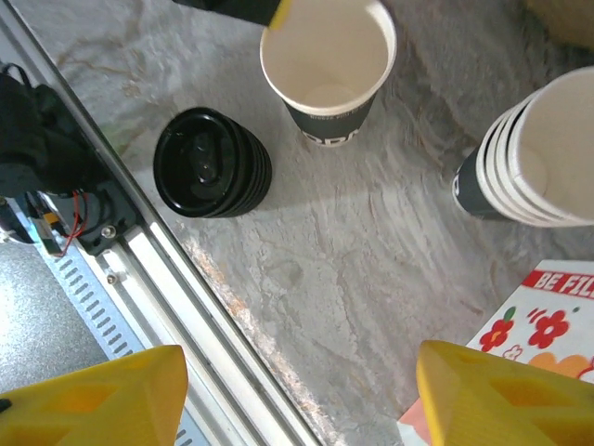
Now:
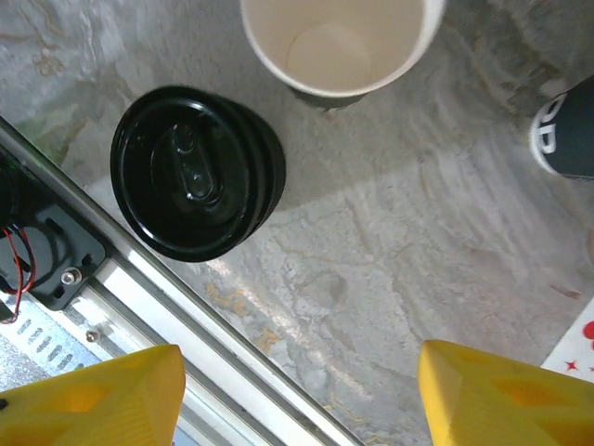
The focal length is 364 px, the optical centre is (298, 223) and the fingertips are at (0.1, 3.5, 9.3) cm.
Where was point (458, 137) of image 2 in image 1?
[400, 177]
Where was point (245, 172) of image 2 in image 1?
[233, 165]
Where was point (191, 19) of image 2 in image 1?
[228, 74]
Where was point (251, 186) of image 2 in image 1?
[234, 175]
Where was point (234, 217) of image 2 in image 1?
[220, 194]
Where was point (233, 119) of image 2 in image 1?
[233, 130]
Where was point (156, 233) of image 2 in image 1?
[172, 197]
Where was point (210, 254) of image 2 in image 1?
[199, 213]
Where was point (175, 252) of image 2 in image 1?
[181, 210]
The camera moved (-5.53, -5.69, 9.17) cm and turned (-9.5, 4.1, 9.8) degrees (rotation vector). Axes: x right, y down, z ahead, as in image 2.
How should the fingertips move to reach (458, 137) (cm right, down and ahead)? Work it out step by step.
Same point in image 1: (400, 177)
Lens distortion: small
Corrected for the turn = (400, 177) rotated by (9.5, -4.1, -9.8) degrees = (361, 100)
Disparity in x = 361 − 458 = -97 px
Pixels from centre = 361 − 298 = 63 px
Depth = (focal length × move right − pixels from centre × move ahead) / disparity = (364 × (-5.53) − 63 × 9.17) / (-97) = (-2012.92 − 577.71) / (-97) = -2590.63 / (-97) = 26.7 cm
Right of the camera ≈ 11.9 cm
Down from the camera ≈ -6.4 cm
Offset = (right, down, depth) − fingertips = (11.9, -6.4, 26.7) − (0.1, 3.5, 9.3) = (11.8, -9.9, 17.4) cm
Between the fingers? no
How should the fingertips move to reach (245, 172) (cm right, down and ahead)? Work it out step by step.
Same point in image 1: (233, 165)
Lens distortion: small
Corrected for the turn = (233, 165) rotated by (9.5, -4.1, -9.8) degrees = (188, 115)
Disparity in x = 188 − 245 = -57 px
Pixels from centre = 188 − 298 = -110 px
Depth = (focal length × move right − pixels from centre × move ahead) / disparity = (364 × (-5.53) − (-110) × 9.17) / (-57) = (-2012.92 − (-1008.7)) / (-57) = -1004.22 / (-57) = 17.6 cm
Right of the camera = (x − centre x) × depth / focal length = (245 − 298) × 17.6 / 364 = -2.6 cm
Down from the camera = (y − centre y) × depth / focal length = (172 − 223) × 17.6 / 364 = -2.5 cm
Offset = (right, down, depth) − fingertips = (-2.6, -2.5, 17.6) − (0.1, 3.5, 9.3) = (-2.7, -6.0, 8.3) cm
Between the fingers? no
